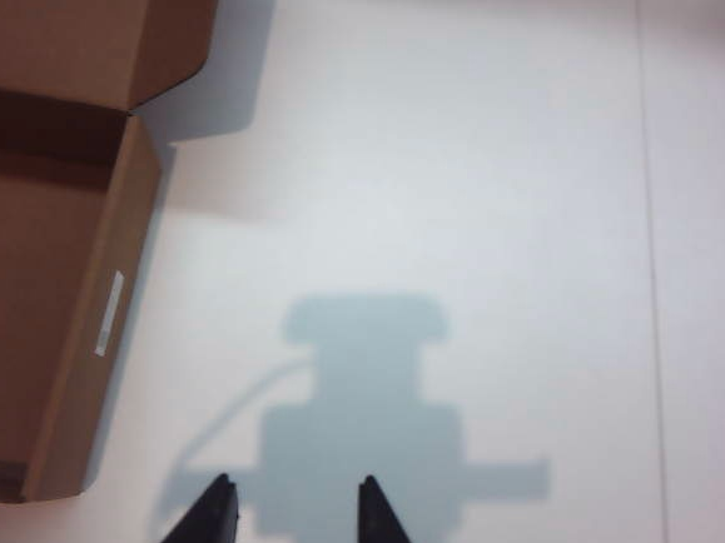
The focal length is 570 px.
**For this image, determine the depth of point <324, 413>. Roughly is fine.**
12 in

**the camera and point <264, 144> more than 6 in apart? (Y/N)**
Y

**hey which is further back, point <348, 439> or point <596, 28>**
Point <596, 28>

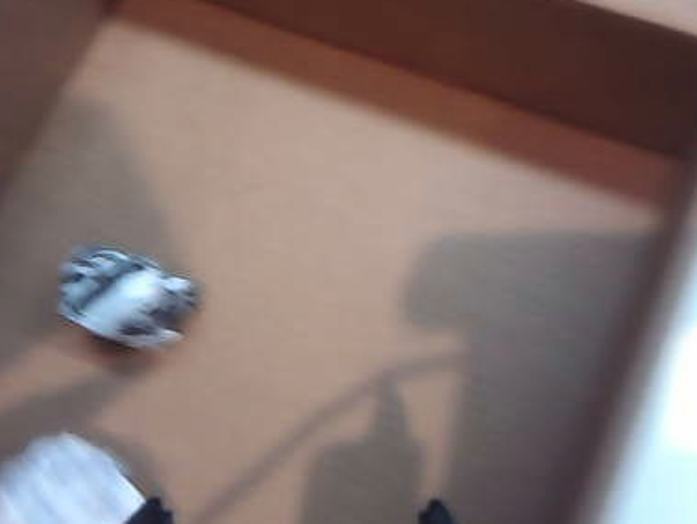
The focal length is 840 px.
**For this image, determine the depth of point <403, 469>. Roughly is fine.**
9 in

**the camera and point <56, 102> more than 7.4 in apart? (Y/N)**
Y

